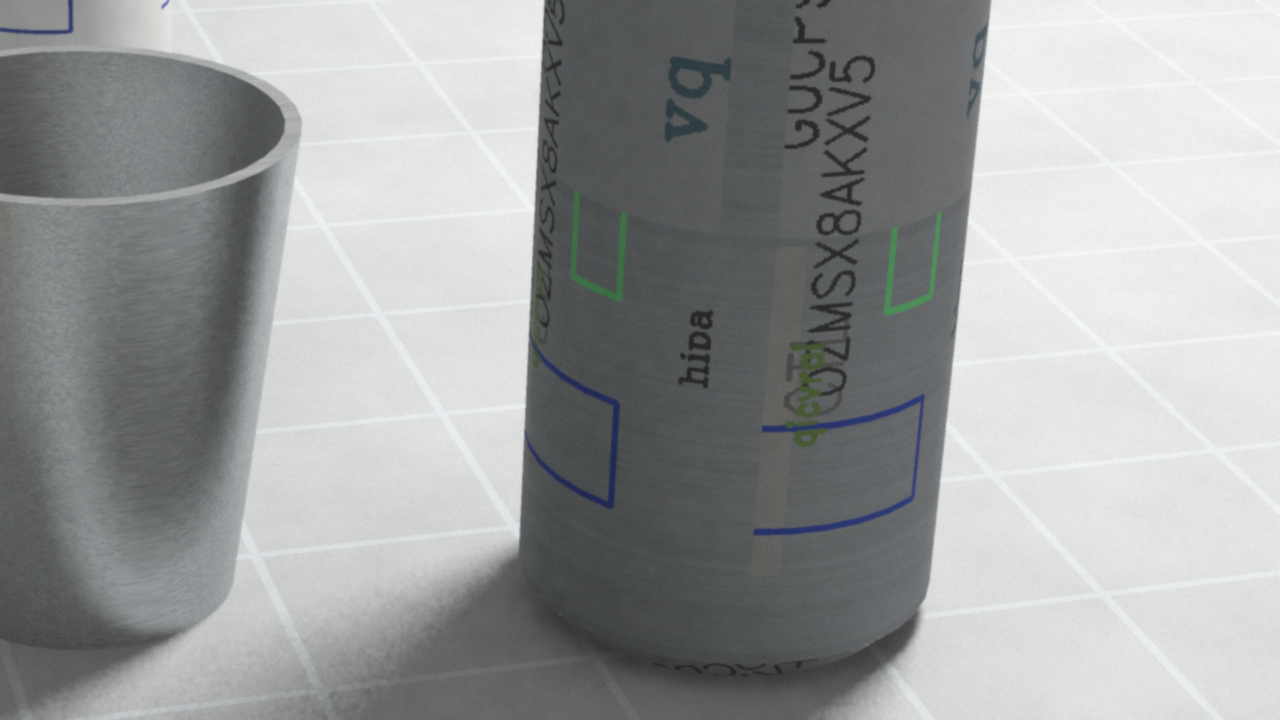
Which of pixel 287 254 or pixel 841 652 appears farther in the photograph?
pixel 287 254

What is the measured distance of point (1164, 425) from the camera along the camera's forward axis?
0.708 m

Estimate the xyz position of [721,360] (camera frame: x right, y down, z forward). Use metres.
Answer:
(0.014, 0.000, 0.569)

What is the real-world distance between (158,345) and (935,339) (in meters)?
0.137

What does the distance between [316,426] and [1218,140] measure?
293 mm

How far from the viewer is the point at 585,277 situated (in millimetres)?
577

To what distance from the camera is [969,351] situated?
0.737m

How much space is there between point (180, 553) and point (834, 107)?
0.146m

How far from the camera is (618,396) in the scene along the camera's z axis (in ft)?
1.903

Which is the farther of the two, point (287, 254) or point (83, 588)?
point (287, 254)

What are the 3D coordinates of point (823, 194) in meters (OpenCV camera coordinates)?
(0.031, -0.028, 0.557)

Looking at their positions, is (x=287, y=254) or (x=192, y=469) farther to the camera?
(x=287, y=254)

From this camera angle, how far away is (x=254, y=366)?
1.944ft

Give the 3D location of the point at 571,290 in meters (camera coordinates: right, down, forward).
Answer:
(-0.012, -0.012, 0.581)

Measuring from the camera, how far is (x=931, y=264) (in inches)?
22.75

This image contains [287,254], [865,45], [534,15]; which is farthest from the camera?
[534,15]

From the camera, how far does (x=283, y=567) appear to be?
63.0 cm

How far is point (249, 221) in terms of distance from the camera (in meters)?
0.570

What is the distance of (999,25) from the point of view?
94.1 centimetres

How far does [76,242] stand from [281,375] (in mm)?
157

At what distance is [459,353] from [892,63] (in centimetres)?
19.4

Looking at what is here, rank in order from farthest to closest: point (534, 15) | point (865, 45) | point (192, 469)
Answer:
1. point (534, 15)
2. point (192, 469)
3. point (865, 45)

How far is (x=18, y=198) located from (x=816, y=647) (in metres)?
0.163
